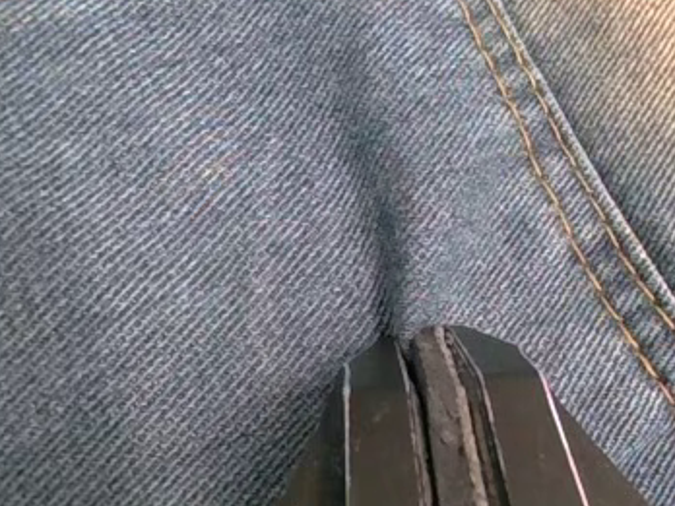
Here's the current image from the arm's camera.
Along the viewing direction, how far away is the spot at pixel <385, 384>? approximately 8 centimetres
What's the range from the camera to the spot at pixel <511, 336>? approximately 10 centimetres
Please compute the straight-line distance between the spot at pixel <664, 338> and the spot at pixel <37, 97>. approximately 9 centimetres
What's the additional depth of the spot at pixel <152, 220> compared with the spot at pixel <361, 477>? approximately 3 centimetres
